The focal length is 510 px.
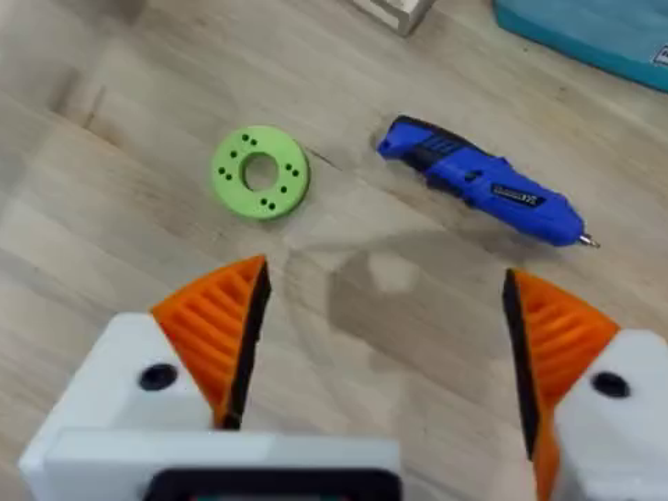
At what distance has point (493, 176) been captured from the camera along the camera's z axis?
0.451 m

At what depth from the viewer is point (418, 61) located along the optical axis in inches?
19.46

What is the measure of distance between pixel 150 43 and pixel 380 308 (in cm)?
34.2

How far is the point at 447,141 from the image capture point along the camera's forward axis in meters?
0.459

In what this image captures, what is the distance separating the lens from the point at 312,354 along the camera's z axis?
0.502 meters

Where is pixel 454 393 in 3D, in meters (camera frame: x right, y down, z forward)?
(0.119, 0.140, 0.495)

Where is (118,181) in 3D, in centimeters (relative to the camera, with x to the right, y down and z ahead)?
(-20.7, -6.7, 51.0)

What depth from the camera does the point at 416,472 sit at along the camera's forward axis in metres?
0.498

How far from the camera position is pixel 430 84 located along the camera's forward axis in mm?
494

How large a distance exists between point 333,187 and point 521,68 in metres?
0.220

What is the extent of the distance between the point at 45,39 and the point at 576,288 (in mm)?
574

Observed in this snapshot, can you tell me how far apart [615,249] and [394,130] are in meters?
0.250

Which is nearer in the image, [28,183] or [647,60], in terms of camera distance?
[647,60]

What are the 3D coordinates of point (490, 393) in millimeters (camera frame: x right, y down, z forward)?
(154, 141, 494)

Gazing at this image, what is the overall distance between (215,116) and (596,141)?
376 mm

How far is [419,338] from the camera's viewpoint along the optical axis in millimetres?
497

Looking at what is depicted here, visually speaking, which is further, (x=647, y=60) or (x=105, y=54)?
(x=105, y=54)

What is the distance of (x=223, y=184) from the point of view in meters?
0.485

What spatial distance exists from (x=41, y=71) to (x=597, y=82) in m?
0.545

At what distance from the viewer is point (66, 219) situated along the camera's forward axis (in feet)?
1.681
